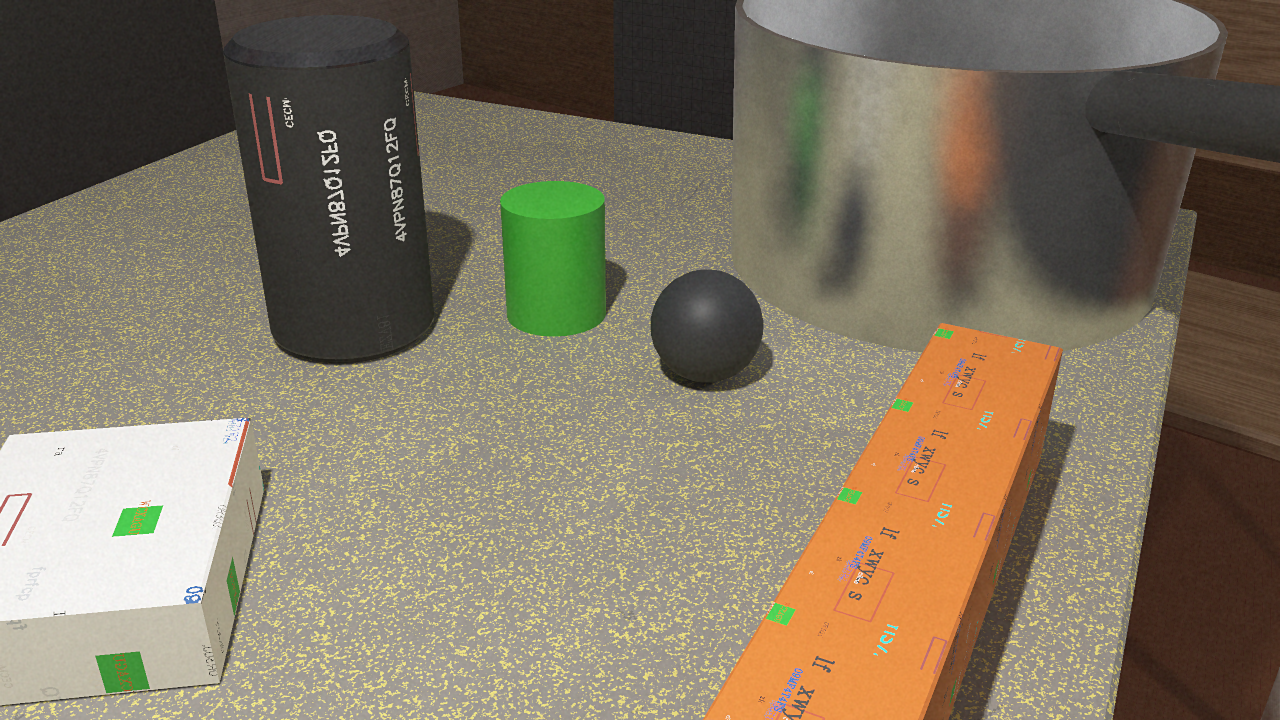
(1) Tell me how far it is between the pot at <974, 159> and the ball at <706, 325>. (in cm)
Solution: About 11.6 cm.
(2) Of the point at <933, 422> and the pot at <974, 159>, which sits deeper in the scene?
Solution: The pot at <974, 159>.
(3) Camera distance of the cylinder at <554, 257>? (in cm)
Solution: About 46.0 cm.
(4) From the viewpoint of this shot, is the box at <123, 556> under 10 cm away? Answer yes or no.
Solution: No.
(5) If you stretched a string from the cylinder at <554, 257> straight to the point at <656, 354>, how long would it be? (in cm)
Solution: About 5.6 cm.
